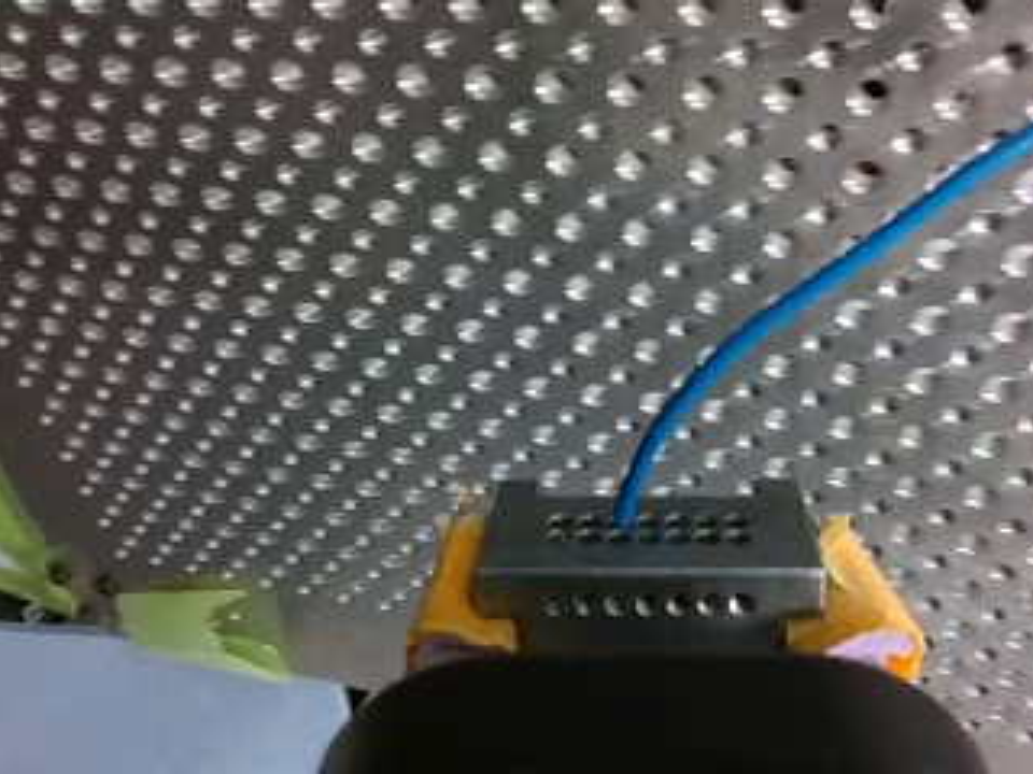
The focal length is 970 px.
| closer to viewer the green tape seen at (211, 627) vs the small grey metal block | The small grey metal block. |
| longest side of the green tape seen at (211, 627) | 8.6 centimeters. |
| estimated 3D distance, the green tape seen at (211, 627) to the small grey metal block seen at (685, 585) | 39.4 centimeters. |
